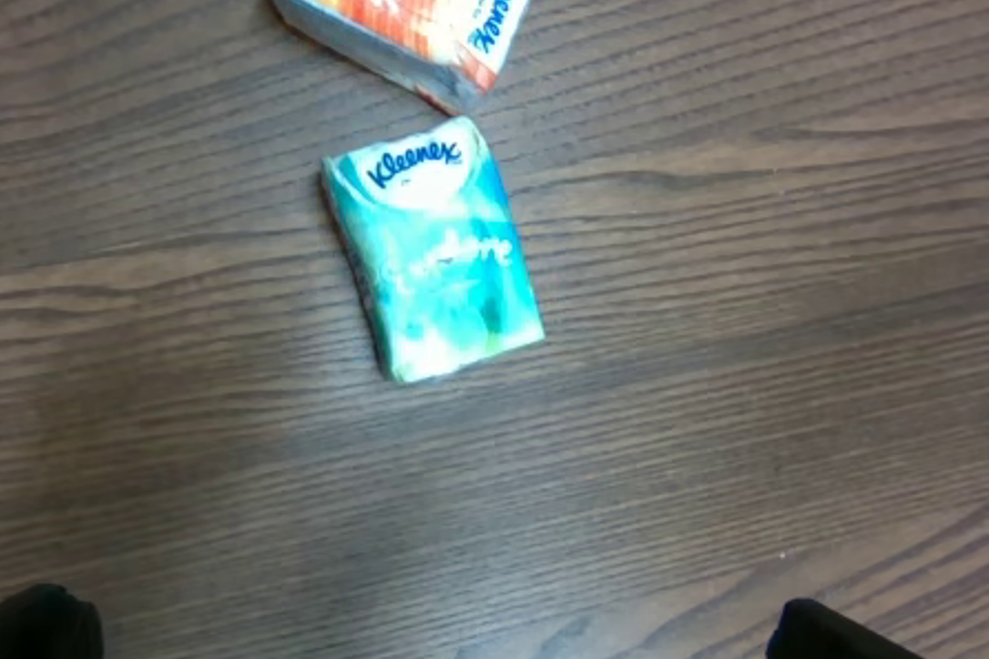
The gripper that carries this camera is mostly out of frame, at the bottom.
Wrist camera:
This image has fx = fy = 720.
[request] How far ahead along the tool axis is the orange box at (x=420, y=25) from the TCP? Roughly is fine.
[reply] 17 cm
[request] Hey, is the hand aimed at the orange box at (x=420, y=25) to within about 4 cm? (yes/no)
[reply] no
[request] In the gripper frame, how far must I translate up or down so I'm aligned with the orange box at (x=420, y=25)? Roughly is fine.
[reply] 7 cm up
